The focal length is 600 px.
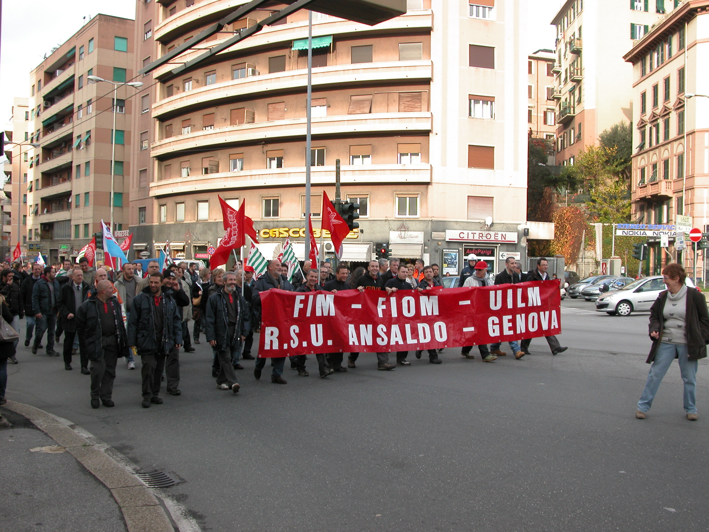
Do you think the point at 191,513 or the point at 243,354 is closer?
the point at 191,513

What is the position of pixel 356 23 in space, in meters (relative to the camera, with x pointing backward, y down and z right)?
(-34.91, -14.00, 0.12)

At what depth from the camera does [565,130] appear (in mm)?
61812

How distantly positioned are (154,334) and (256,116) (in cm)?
3143

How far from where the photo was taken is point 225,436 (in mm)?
5949

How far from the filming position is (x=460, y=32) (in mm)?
33719

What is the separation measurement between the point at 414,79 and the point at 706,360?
25.7 meters

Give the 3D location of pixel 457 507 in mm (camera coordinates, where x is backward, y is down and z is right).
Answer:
(-4121, 1649, 704)

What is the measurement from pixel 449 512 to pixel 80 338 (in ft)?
19.4

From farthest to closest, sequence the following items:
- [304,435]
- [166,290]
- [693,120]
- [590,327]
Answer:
[693,120] → [590,327] → [166,290] → [304,435]

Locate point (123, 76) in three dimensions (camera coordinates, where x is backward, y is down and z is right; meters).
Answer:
(-51.81, -16.21, -19.85)

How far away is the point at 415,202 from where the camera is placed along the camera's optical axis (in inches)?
1329

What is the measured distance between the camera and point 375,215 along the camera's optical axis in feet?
111

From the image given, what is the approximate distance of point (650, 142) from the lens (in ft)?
159

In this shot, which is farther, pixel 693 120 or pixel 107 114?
pixel 107 114

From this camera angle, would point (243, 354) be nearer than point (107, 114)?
Yes

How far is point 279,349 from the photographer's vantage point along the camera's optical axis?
29.2 ft

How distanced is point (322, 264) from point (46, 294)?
19.0ft

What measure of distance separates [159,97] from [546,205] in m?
29.4

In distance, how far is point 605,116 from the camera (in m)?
56.4

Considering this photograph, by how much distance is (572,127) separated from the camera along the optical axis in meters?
59.8

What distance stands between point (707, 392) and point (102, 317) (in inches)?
308

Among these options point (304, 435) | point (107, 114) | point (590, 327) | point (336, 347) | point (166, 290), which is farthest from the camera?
point (107, 114)
